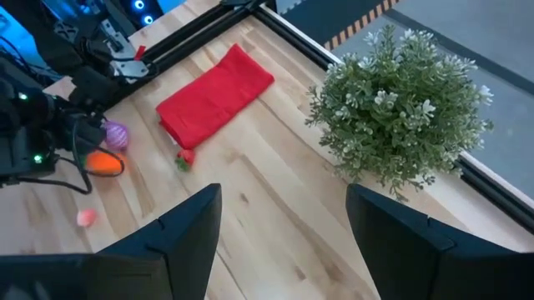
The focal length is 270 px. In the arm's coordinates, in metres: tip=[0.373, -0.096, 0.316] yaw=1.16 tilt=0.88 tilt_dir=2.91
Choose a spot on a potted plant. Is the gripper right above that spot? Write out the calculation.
Potted plant: at (397, 99)
Going straight down, the gripper lands at: (318, 269)
Offset right in the picture: about 0.097 m
Offset up in the picture: about 0.140 m
Picture right, in the arm's axes = (cos(yaw), sin(yaw)) = (cos(1.16), sin(1.16)) = (0.399, 0.917)
Picture up, in the arm's axes = (-sin(yaw), cos(yaw)) = (-0.917, 0.399)
Move = offset right * picture right + offset up * picture up = 0.097 * (0.399, 0.917) + 0.140 * (-0.917, 0.399) = (-0.090, 0.145) m
New position = tip + move = (0.373, -0.096) + (-0.090, 0.145) = (0.283, 0.049) m
Distance to move = sqrt((-0.090)^2 + 0.145^2) = 0.171 m
Lined up (within 0.02 m)? 0.171 >= 0.02, so no
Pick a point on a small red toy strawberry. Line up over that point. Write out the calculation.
Small red toy strawberry: at (184, 161)
Going straight down, the gripper lands at: (318, 269)
Offset right in the picture: about -0.216 m
Offset up in the picture: about 0.176 m
Picture right, in the arm's axes = (cos(yaw), sin(yaw)) = (cos(1.16), sin(1.16)) = (0.399, 0.917)
Picture up, in the arm's axes = (-sin(yaw), cos(yaw)) = (-0.917, 0.399)
Move = offset right * picture right + offset up * picture up = -0.216 * (0.399, 0.917) + 0.176 * (-0.917, 0.399) = (-0.248, -0.128) m
New position = tip + move = (0.373, -0.096) + (-0.248, -0.128) = (0.125, -0.224) m
Distance to move = sqrt((-0.248)^2 + (-0.128)^2) = 0.279 m
Lined up already (within 0.02 m)? 0.279 >= 0.02, so no
